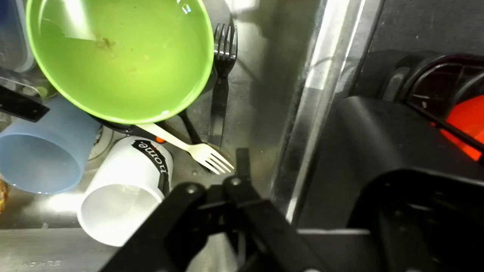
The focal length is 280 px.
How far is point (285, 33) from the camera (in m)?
0.255
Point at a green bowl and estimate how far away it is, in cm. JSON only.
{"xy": [162, 71], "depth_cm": 28.8}
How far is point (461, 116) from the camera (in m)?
0.178
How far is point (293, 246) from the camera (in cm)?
7.7
